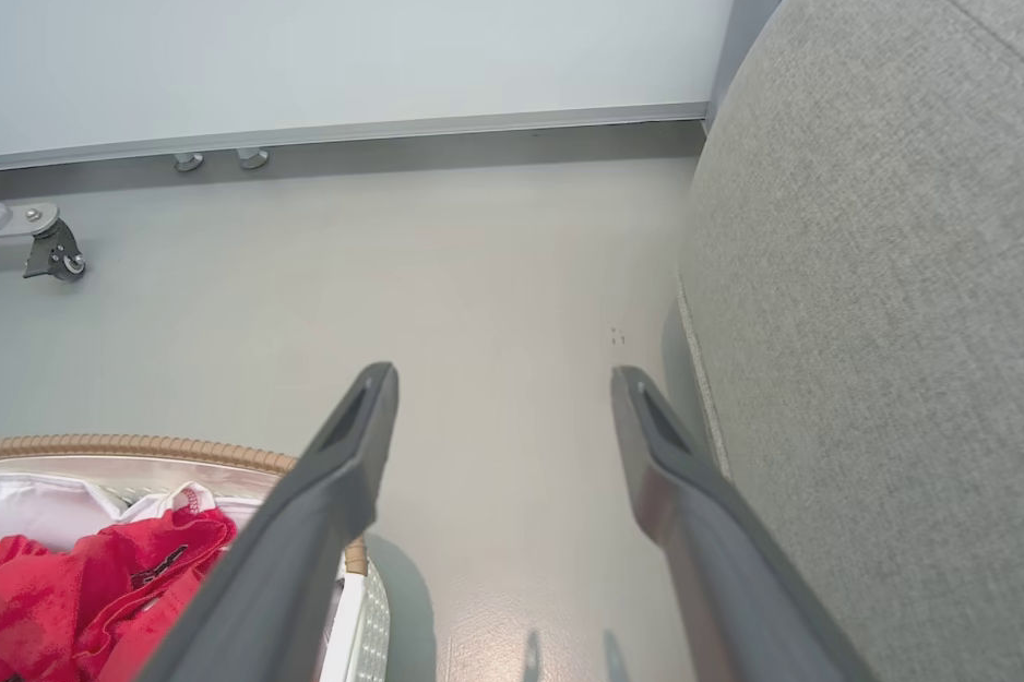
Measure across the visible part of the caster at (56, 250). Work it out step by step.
Actual span ≈ 6.3 cm
Edges: (54, 276), (59, 219)
Apparent span = √((59 − 54)² + (276 − 219)²) = 57 px
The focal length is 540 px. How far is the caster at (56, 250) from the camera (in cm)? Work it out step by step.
Distance from the camera = focal length × actual span ÷ apparent span = 540 × 6.3 ÷ 57 = 59.7 cm
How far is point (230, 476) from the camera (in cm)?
30.2
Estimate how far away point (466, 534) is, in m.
0.402
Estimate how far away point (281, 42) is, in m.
0.521
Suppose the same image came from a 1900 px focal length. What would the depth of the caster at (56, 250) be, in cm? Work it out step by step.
Distance from the camera = focal length × actual span ÷ apparent span = 1900 × 6.3 ÷ 57 = 210.0 cm
